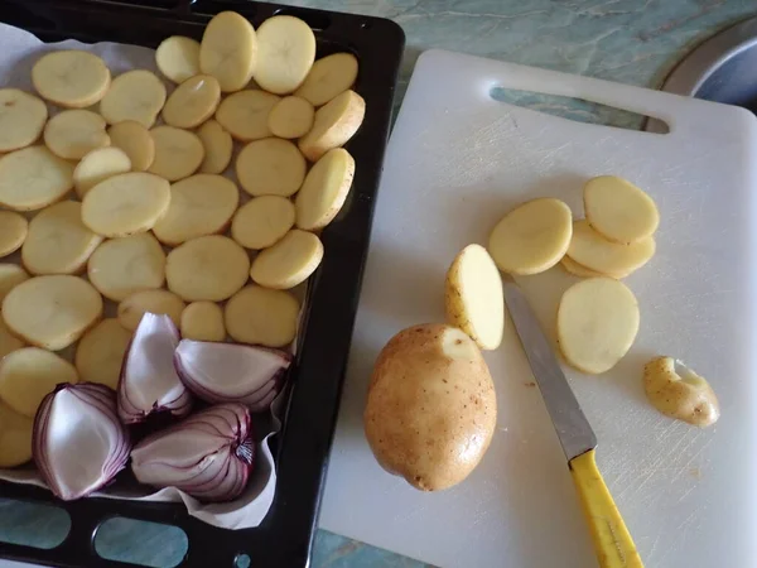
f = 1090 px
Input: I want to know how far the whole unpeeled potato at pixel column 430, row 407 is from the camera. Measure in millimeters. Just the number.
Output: 572
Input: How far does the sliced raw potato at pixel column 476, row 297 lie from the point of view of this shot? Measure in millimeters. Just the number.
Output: 640
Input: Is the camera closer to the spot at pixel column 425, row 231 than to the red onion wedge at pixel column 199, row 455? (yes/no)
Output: no
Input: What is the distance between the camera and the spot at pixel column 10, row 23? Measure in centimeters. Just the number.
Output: 76
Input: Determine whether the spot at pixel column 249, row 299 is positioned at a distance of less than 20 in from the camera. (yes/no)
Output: no
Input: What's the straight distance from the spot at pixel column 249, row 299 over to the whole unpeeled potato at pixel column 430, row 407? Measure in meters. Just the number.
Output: 0.14
